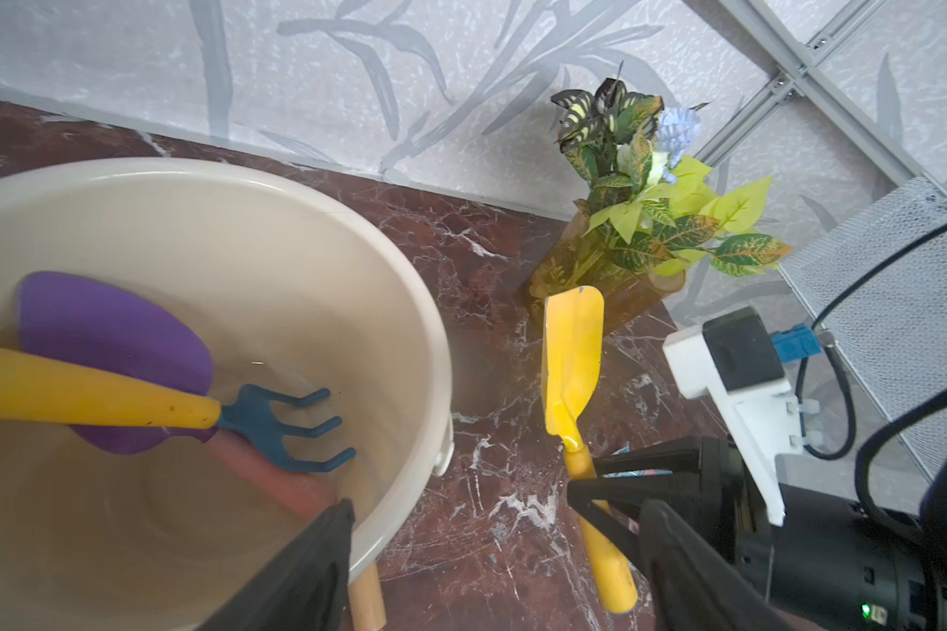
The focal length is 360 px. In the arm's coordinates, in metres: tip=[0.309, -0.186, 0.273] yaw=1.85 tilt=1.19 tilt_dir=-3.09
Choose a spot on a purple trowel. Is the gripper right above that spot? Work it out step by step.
Purple trowel: pixel (85, 323)
Spot straight below the gripper: (329, 584)
Gap right in the image ≈ -0.161 m
Gap up in the image ≈ 0.091 m
Image right, in the arm's axes = (cos(yaw), sin(yaw)) = (cos(1.85), sin(1.85)) = (-0.276, 0.961)
Image up, in the arm's axes = (-sin(yaw), cos(yaw)) = (-0.961, -0.276)
Move = gap right × image right + gap up × image up = -0.161 × (-0.276, 0.961) + 0.091 × (-0.961, -0.276) = (-0.043, -0.180) m
New position = tip + move = (0.309, -0.186) + (-0.043, -0.180) = (0.266, -0.366) m
Length of the move = √((-0.043)² + (-0.180)²) = 0.185 m
Lined up (within 0.02 m)? 0.185 ≥ 0.02, so no
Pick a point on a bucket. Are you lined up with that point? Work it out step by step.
Bucket: pixel (124, 543)
Spot straight below the gripper: (329, 584)
Gap right in the image ≈ -0.130 m
Gap up in the image ≈ 0.016 m
Image right, in the arm's axes = (cos(yaw), sin(yaw)) = (cos(1.85), sin(1.85)) = (-0.276, 0.961)
Image up, in the arm's axes = (-sin(yaw), cos(yaw)) = (-0.961, -0.276)
Move = gap right × image right + gap up × image up = -0.130 × (-0.276, 0.961) + 0.016 × (-0.961, -0.276) = (0.021, -0.129) m
New position = tip + move = (0.309, -0.186) + (0.021, -0.129) = (0.330, -0.315) m
Length of the move = √(0.021² + (-0.129)²) = 0.131 m
Lined up (within 0.02 m)? 0.131 ≥ 0.02, so no
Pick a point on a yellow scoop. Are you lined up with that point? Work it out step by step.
Yellow scoop: pixel (572, 329)
Spot straight below the gripper: (329, 584)
Gap right in the image ≈ 0.086 m
Gap up in the image ≈ 0.120 m
Image right, in the arm's axes = (cos(yaw), sin(yaw)) = (cos(1.85), sin(1.85)) = (-0.276, 0.961)
Image up, in the arm's axes = (-sin(yaw), cos(yaw)) = (-0.961, -0.276)
Move = gap right × image right + gap up × image up = 0.086 × (-0.276, 0.961) + 0.120 × (-0.961, -0.276) = (-0.139, 0.050) m
New position = tip + move = (0.309, -0.186) + (-0.139, 0.050) = (0.170, -0.136) m
Length of the move = √((-0.139)² + 0.050²) = 0.148 m
Lined up (within 0.02 m)? 0.148 ≥ 0.02, so no
